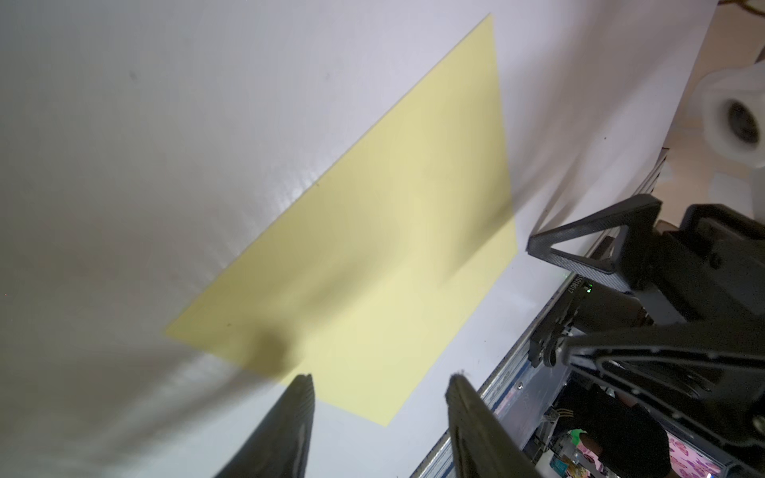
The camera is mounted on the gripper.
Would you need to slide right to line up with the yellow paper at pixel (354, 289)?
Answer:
No
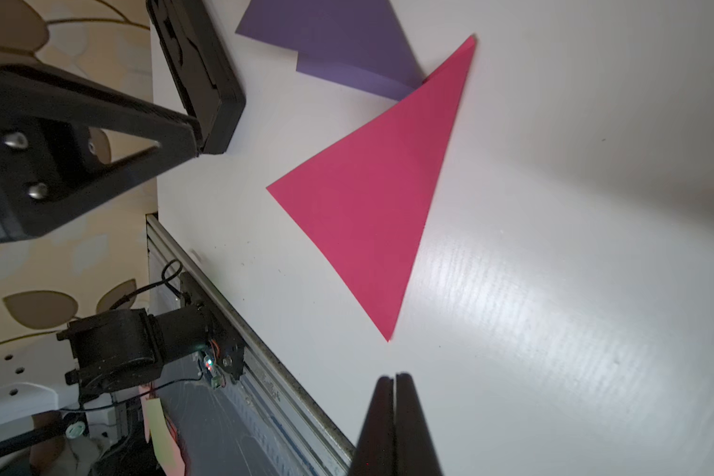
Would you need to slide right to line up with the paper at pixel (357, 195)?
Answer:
No
